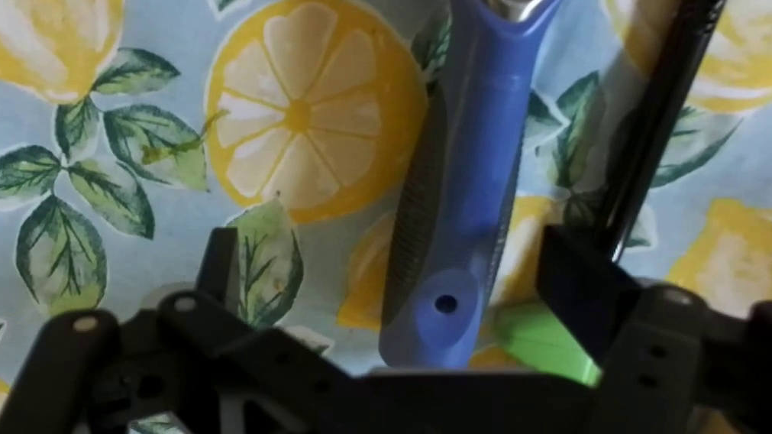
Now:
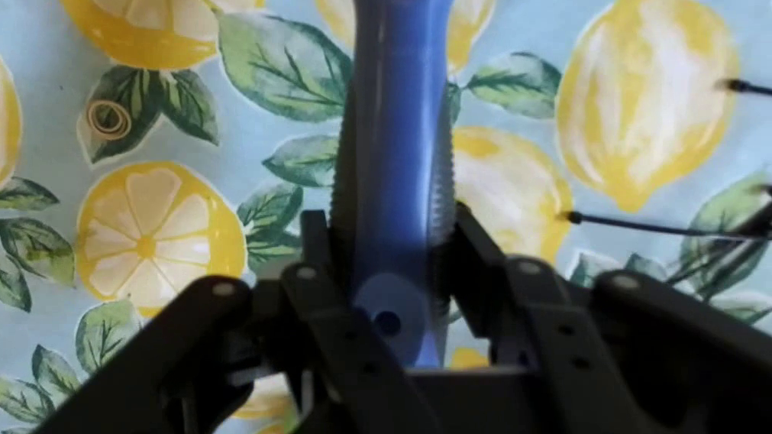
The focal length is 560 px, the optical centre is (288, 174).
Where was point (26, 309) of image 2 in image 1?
[147, 234]
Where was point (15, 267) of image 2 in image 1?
[130, 177]
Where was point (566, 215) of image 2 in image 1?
out of view
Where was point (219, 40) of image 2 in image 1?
out of view
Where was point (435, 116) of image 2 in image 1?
moved
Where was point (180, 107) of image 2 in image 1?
out of view
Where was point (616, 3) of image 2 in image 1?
out of view
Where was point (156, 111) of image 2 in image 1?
out of view
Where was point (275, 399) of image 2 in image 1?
hidden
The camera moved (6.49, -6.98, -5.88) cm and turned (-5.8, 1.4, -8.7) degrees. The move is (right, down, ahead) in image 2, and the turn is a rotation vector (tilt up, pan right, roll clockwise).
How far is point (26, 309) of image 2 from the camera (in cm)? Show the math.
Same point in image 1: (147, 234)
Lens distortion: small
Without the rotation = (147, 234) rotated by (5.8, -1.4, 8.7) degrees = (130, 154)
Disparity in y = 154 − 309 = -155 px
Pixels from centre = 154 − 174 = -20 px
Depth = (focal length × move down − pixels from centre × move ahead) ÷ disparity = (560 × (-6.98) − (-20) × (-5.88)) ÷ (-155) = (-3908.8 − 117.6) ÷ (-155) = -4026.4 ÷ (-155) = 26.0 cm
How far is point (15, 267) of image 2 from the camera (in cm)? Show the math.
Same point in image 1: (130, 177)
Lens distortion: small
Without the rotation = (130, 177) rotated by (5.8, -1.4, 8.7) degrees = (120, 95)
Disparity in y = 95 − 267 = -172 px
Pixels from centre = 95 − 174 = -79 px
Depth = (focal length × move down − pixels from centre × move ahead) ÷ disparity = (560 × (-6.98) − (-79) × (-5.88)) ÷ (-172) = (-3908.8 − 464.52) ÷ (-172) = -4373.32 ÷ (-172) = 25.4 cm
